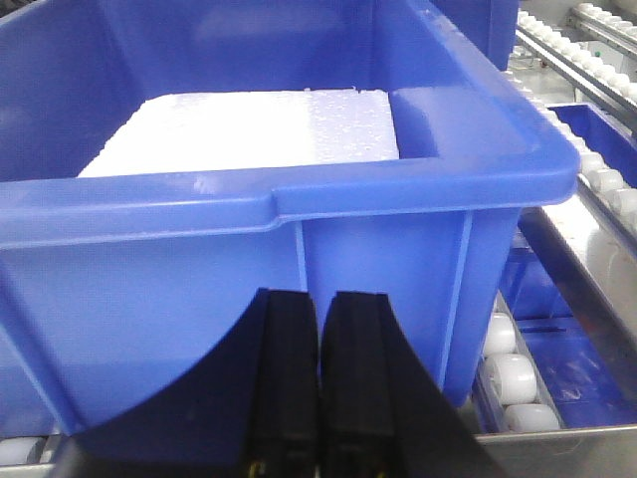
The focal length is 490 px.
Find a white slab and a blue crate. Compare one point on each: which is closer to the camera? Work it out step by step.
White slab: at (250, 134), depth ≈ 41.7 cm
Blue crate: at (250, 250), depth ≈ 19.6 cm
Comparison: 19.6 < 41.7
Closer: blue crate
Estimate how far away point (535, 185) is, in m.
0.167
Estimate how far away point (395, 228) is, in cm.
19.7
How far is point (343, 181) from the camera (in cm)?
16.6
